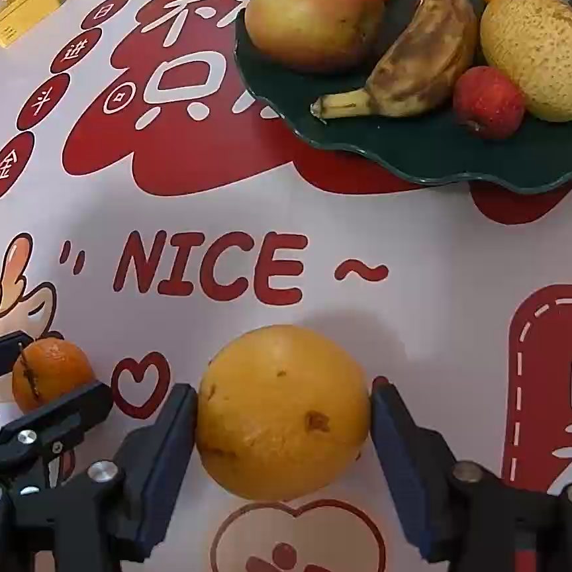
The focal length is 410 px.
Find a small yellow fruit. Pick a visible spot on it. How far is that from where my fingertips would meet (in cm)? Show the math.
Where the fingertips would meet: pixel (286, 398), depth ≈ 12.9 cm
Small yellow fruit: pixel (283, 400), depth ≈ 10.2 cm
Ahead = object depth - fingertip depth = 10.2 - 12.9 = -2.7 cm
Right of the fingertips ≈ -0.1 cm
Down from the fingertips ≈ -0.7 cm
Distance = √(ahead² + right² + down²) = √((-2.7)² + (-0.1)² + (-0.7)²) = 2.8 cm
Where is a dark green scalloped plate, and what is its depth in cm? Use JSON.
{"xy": [427, 149], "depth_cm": 15.4}
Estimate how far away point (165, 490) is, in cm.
8.0
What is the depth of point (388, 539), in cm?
12.2
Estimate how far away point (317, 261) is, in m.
0.165
